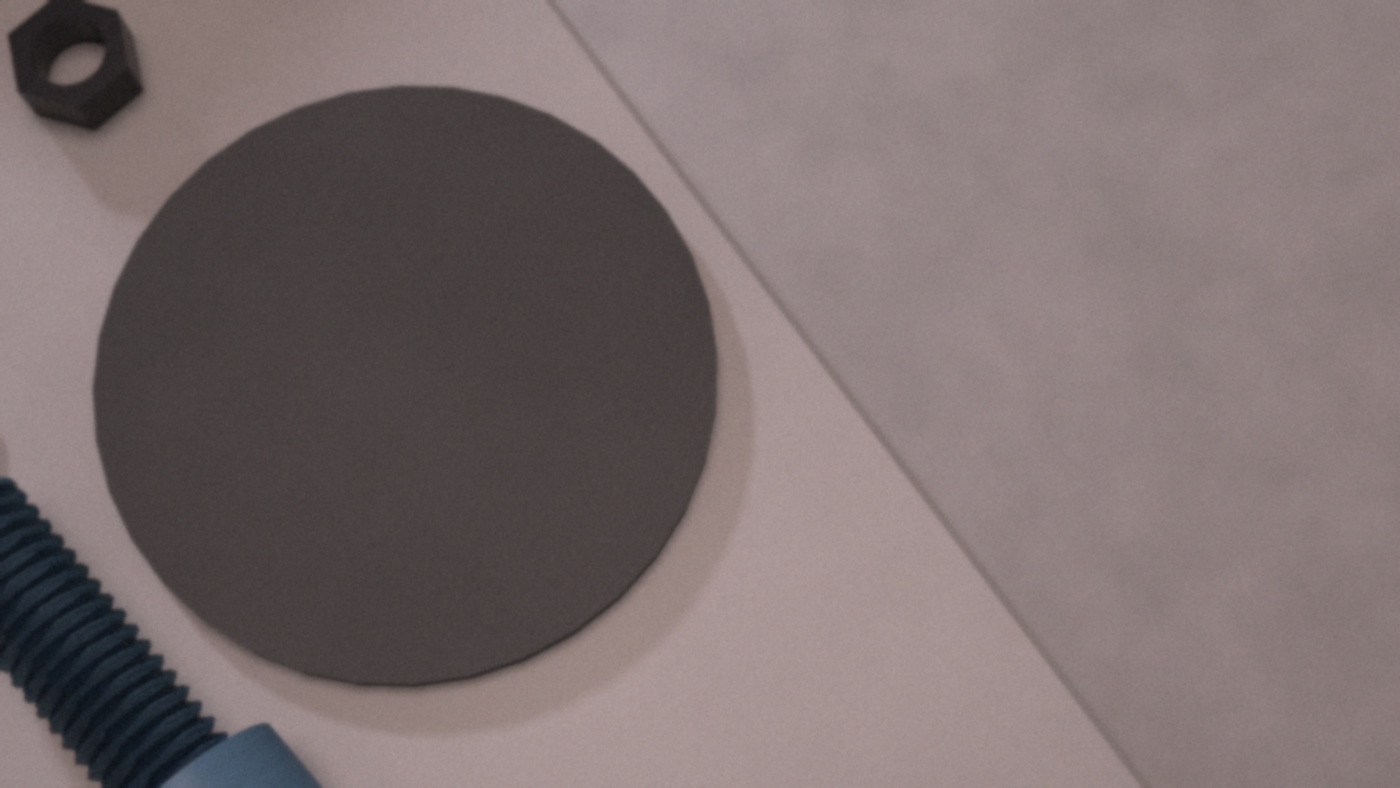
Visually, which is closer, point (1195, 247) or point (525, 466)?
point (525, 466)

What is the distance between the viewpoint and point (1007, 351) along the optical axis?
969 mm

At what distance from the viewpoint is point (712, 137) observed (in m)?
1.00

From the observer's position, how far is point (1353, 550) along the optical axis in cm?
94.3

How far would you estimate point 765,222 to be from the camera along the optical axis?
986 millimetres

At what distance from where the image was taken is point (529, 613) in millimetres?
302

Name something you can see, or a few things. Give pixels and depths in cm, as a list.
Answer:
- nut [61, 35]: 32.7 cm

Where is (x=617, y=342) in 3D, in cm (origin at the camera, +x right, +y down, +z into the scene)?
(-1.4, -0.9, 31.4)

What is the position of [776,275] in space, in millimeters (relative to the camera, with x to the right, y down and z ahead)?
(40, -62, 979)

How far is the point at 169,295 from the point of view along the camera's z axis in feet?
1.03

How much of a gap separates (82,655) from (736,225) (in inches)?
28.62

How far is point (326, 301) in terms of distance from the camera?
12.43 inches

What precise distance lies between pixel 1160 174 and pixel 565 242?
0.73 metres

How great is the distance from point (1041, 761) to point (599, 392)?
3.70 inches

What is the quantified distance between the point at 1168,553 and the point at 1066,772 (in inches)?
26.21

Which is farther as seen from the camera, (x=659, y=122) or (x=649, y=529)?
(x=659, y=122)

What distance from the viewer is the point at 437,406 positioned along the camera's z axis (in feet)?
1.02

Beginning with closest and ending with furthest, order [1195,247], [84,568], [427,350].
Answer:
1. [84,568]
2. [427,350]
3. [1195,247]
